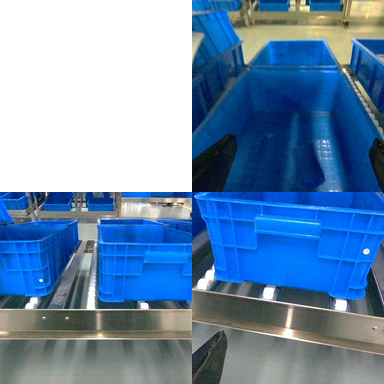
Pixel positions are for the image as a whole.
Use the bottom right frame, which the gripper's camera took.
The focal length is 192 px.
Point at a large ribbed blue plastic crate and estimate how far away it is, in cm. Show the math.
Location: (298, 241)
Endpoints: (210, 241), (381, 241)
Size in pixels = 381 - 210 = 171 px
True size ≈ 28.7 cm
Distance = focal length × true size / size in pixels = 192 × 28.7 / 171 = 32.2 cm
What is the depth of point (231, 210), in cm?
30.3
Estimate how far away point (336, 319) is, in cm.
36.7
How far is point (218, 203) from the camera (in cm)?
30.3
